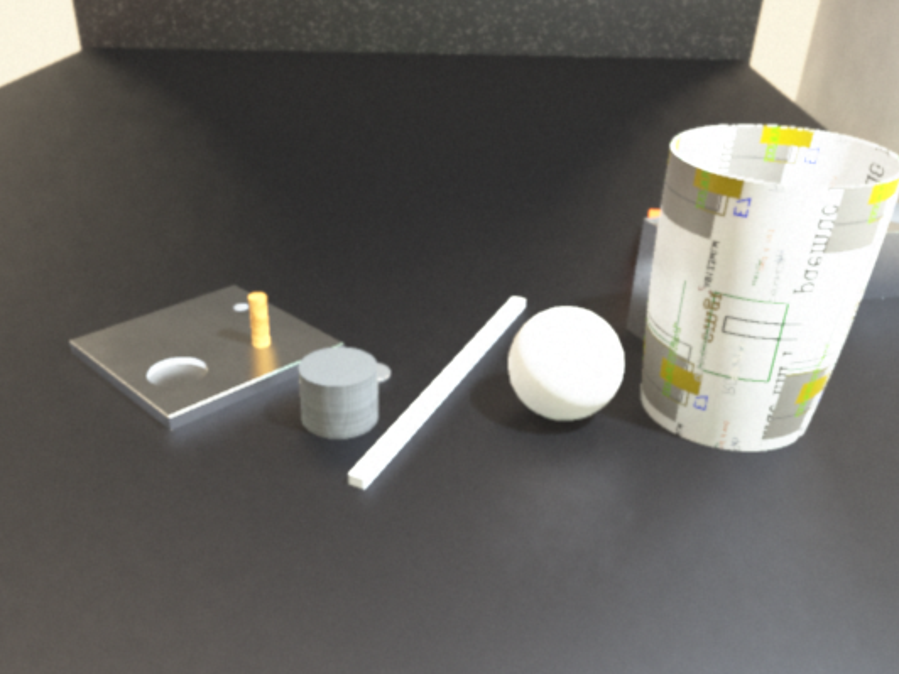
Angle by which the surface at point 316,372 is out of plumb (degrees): 89
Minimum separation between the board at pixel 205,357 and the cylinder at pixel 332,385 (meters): 0.029
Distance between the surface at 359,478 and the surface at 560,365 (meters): 0.110
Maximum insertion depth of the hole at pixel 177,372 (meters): 0.003
